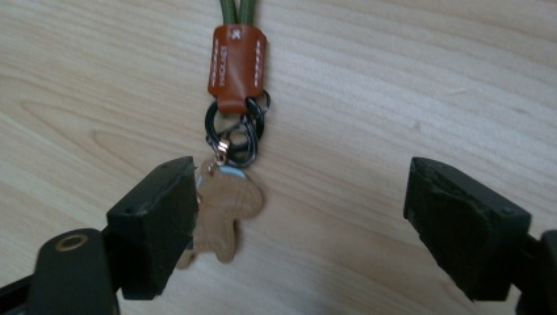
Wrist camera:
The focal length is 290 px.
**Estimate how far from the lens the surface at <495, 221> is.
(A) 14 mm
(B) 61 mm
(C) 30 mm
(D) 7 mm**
B

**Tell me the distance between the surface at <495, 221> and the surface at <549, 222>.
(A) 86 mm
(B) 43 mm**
A

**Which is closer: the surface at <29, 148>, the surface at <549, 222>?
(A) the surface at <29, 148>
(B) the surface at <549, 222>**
B

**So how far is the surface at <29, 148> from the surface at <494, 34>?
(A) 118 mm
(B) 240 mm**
B

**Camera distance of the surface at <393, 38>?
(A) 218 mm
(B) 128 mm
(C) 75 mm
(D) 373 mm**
B

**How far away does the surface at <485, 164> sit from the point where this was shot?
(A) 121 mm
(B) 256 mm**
A

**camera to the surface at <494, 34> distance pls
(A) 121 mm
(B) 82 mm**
A

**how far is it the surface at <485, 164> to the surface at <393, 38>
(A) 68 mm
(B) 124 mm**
A

